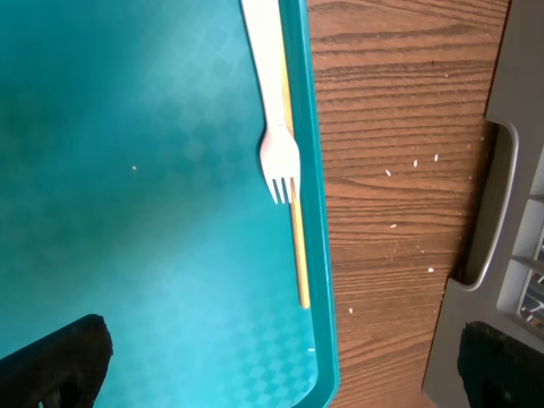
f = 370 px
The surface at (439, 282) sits 0.35 meters from the camera.
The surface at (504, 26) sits 0.27 meters from the camera.
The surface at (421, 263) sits 0.33 meters from the camera.
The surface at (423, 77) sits 0.27 meters from the camera.
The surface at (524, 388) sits 0.07 meters from the camera.
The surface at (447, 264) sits 0.35 meters from the camera.
